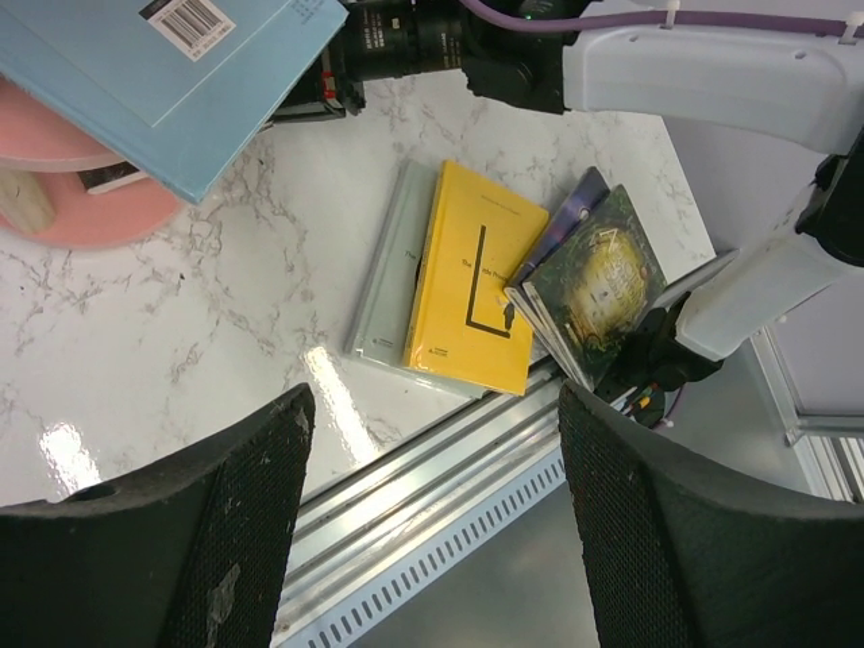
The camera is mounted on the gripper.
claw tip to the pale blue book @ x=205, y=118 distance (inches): 8.1
